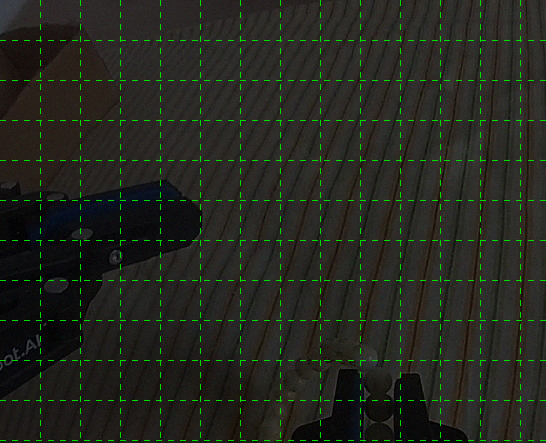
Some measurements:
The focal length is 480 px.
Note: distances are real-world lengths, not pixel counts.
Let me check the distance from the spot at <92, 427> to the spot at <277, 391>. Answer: Roughly 3.5 inches
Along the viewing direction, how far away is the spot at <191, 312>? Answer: Roughly 7.8 inches
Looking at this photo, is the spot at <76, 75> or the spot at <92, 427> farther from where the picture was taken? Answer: The spot at <76, 75>
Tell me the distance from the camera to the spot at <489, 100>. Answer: Roughly 8.5 inches
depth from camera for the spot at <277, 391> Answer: Roughly 6.2 inches
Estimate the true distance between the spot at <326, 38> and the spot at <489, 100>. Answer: Roughly 4.8 inches
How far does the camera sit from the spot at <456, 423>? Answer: Roughly 5.4 inches
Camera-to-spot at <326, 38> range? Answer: Roughly 11.6 inches
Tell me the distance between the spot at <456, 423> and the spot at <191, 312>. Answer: Roughly 4.5 inches
